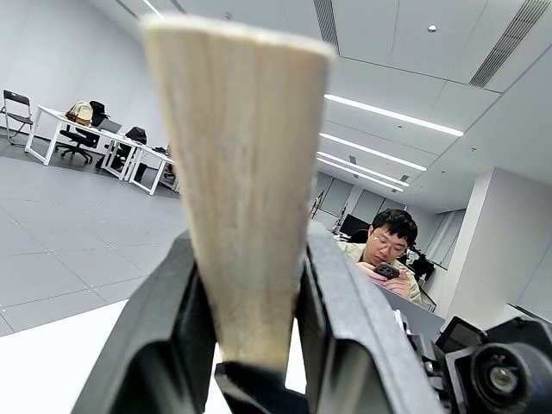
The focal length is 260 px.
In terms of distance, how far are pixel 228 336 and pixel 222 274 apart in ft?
0.077

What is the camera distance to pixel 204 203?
0.052m

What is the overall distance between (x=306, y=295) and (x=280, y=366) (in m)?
0.035

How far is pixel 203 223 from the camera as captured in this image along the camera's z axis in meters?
0.055

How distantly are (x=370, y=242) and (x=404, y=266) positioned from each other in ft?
0.506

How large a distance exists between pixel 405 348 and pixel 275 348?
39 mm

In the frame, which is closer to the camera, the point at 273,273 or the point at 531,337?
the point at 273,273

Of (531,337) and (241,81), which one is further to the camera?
(531,337)

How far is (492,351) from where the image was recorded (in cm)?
15.2

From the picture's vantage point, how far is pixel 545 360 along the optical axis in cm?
13.9

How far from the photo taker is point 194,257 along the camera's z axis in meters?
0.063

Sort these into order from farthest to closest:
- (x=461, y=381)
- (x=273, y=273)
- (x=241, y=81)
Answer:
(x=461, y=381), (x=273, y=273), (x=241, y=81)

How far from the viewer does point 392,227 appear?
1.030 m

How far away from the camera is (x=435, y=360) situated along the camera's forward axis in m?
0.181

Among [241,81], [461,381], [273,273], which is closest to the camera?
[241,81]

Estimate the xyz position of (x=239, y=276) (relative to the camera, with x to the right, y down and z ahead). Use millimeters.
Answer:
(-8, 14, 61)

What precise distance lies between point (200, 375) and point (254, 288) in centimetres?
2.6

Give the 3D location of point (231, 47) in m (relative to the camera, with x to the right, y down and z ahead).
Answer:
(-0.006, -0.025, 0.038)

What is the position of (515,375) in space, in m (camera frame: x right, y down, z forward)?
(0.132, 0.087, 0.140)

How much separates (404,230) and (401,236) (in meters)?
0.026

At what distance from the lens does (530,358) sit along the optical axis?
0.140m

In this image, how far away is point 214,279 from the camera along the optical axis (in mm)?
61
